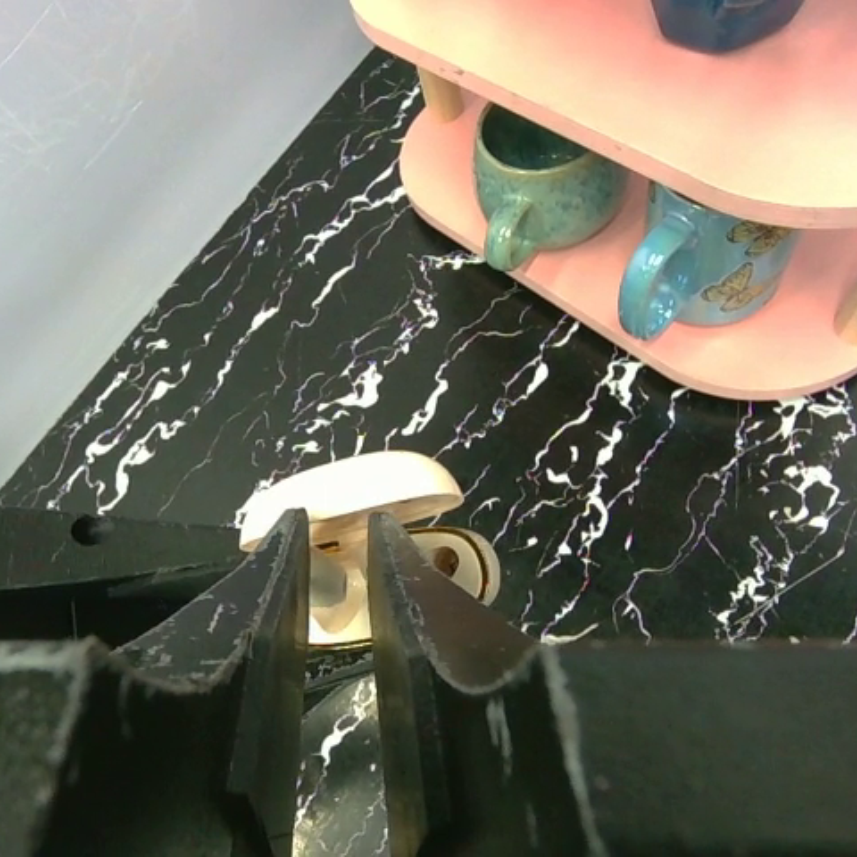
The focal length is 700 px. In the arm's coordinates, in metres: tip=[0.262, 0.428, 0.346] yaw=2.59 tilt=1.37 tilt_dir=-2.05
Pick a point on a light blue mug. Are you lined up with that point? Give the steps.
Light blue mug: pixel (704, 268)
Going straight down, the gripper lands at: (357, 551)
Error right in the picture ≈ 0.142 m
Error up in the picture ≈ 0.215 m
Picture right, in the arm's axes = (cos(yaw), sin(yaw)) = (cos(2.59), sin(2.59)) = (-0.852, 0.524)
Picture up, in the arm's axes = (-sin(yaw), cos(yaw)) = (-0.524, -0.852)
Move = error right * picture right + error up * picture up = 0.142 * (-0.852, 0.524) + 0.215 * (-0.524, -0.852) = (-0.234, -0.109) m
Target = tip + move = (0.262, 0.428) + (-0.234, -0.109) = (0.028, 0.319) m
Length of the move = sqrt((-0.234)^2 + (-0.109)^2) = 0.258 m
Lined up (within 0.02 m)? 0.258 >= 0.02, so no
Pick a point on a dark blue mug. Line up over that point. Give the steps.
Dark blue mug: pixel (700, 25)
Going straight down, the gripper lands at: (357, 551)
Error right in the picture ≈ 0.141 m
Error up in the picture ≈ 0.264 m
Picture right, in the arm's axes = (cos(yaw), sin(yaw)) = (cos(2.59), sin(2.59)) = (-0.852, 0.524)
Picture up, in the arm's axes = (-sin(yaw), cos(yaw)) = (-0.524, -0.852)
Move = error right * picture right + error up * picture up = 0.141 * (-0.852, 0.524) + 0.264 * (-0.524, -0.852) = (-0.258, -0.151) m
Target = tip + move = (0.262, 0.428) + (-0.258, -0.151) = (0.004, 0.277) m
Length of the move = sqrt((-0.258)^2 + (-0.151)^2) = 0.299 m
Lined up to begin with (within 0.02 m)? 0.299 >= 0.02, so no
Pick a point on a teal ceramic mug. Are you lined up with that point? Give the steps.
Teal ceramic mug: pixel (550, 191)
Going straight down, the gripper lands at: (357, 551)
Error right in the picture ≈ 0.069 m
Error up in the picture ≈ 0.291 m
Picture right, in the arm's axes = (cos(yaw), sin(yaw)) = (cos(2.59), sin(2.59)) = (-0.852, 0.524)
Picture up, in the arm's axes = (-sin(yaw), cos(yaw)) = (-0.524, -0.852)
Move = error right * picture right + error up * picture up = 0.069 * (-0.852, 0.524) + 0.291 * (-0.524, -0.852) = (-0.211, -0.212) m
Target = tip + move = (0.262, 0.428) + (-0.211, -0.212) = (0.051, 0.216) m
Length of the move = sqrt((-0.211)^2 + (-0.212)^2) = 0.299 m
Lined up (within 0.02 m)? 0.299 >= 0.02, so no
